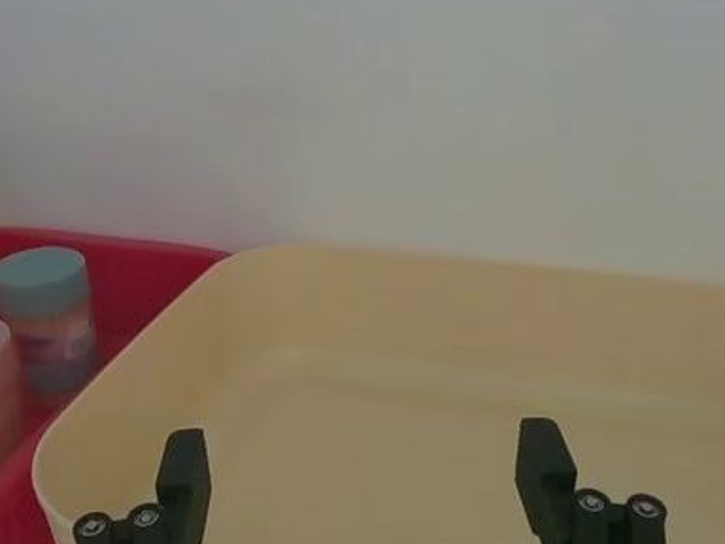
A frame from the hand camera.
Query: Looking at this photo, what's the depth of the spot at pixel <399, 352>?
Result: The estimated depth of the spot at pixel <399, 352> from the camera is 44.1 centimeters.
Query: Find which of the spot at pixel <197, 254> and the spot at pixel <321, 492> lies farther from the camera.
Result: Seen from the camera, of the spot at pixel <197, 254> and the spot at pixel <321, 492> the further one is the spot at pixel <197, 254>.
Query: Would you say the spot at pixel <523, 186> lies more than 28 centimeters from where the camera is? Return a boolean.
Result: True
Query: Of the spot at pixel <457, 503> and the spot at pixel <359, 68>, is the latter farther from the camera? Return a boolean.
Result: True
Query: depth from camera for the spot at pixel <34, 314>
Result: The estimated depth of the spot at pixel <34, 314> from the camera is 37.9 centimeters.
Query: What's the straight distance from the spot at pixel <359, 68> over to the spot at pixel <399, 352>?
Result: In the real scene, the spot at pixel <359, 68> and the spot at pixel <399, 352> are separated by 16.3 centimeters, point to point.
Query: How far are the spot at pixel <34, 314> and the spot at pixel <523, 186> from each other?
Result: Taking depth into account, the spot at pixel <34, 314> and the spot at pixel <523, 186> are 26.8 centimeters apart.
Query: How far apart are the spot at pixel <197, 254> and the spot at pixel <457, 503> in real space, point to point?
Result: The spot at pixel <197, 254> and the spot at pixel <457, 503> are 21.1 centimeters apart.
